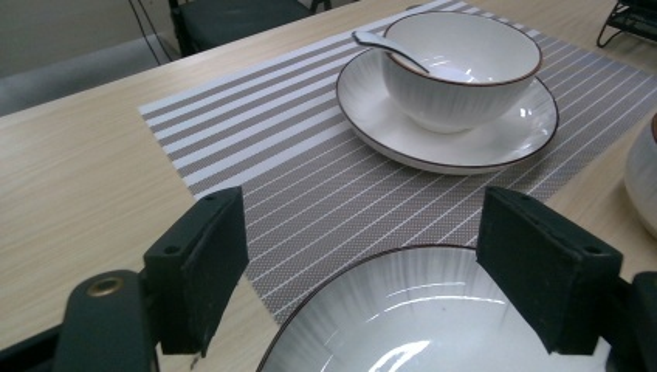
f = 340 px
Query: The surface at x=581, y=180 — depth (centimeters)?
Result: About 26.1 centimeters from the camera.
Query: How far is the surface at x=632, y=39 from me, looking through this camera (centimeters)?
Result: It's about 40.9 centimeters away.
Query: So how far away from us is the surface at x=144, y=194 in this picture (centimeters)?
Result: Maybe 25.4 centimeters.
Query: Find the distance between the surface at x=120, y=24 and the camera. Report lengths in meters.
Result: 1.235 meters.
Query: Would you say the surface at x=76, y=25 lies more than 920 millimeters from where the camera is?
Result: Yes
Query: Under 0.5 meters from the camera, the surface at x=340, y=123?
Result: Yes
